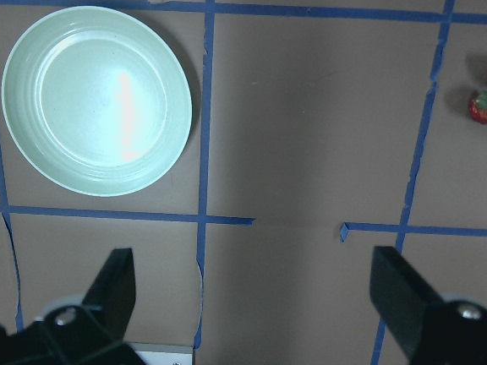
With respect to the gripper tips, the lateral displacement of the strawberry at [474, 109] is 9.5 inches right.
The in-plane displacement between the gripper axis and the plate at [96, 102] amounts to 6.0 inches left and 1.8 inches up.
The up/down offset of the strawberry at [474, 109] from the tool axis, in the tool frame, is 1.6 inches up.
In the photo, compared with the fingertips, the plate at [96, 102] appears higher.
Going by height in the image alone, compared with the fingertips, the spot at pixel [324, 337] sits lower.
